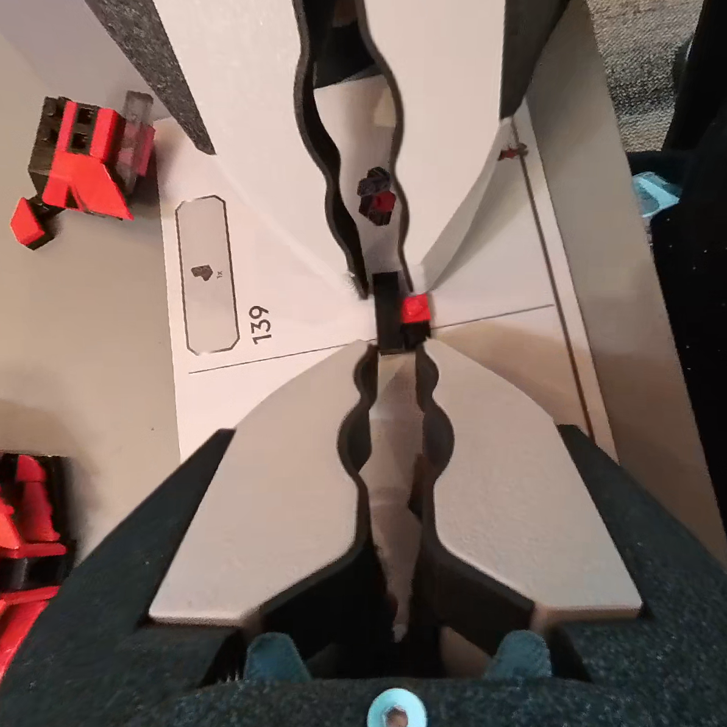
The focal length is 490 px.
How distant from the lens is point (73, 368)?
16.6 centimetres

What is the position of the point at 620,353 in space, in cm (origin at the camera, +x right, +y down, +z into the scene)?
(7.7, -0.3, 13.9)

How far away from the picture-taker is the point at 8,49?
0.201 m

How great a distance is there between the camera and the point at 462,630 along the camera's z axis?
0.073m

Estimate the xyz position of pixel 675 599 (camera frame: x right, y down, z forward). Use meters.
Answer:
(0.041, 0.031, 0.060)

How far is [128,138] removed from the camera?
0.164 m

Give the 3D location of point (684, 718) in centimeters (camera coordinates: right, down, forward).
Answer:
(3.5, 3.8, 4.9)

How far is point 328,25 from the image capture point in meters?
0.112

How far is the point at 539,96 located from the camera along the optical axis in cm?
16.3

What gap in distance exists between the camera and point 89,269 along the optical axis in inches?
6.83

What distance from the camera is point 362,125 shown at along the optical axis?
0.558ft

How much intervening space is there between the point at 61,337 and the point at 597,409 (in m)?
0.170

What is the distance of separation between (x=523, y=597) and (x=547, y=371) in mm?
90

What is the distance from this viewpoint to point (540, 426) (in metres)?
0.092
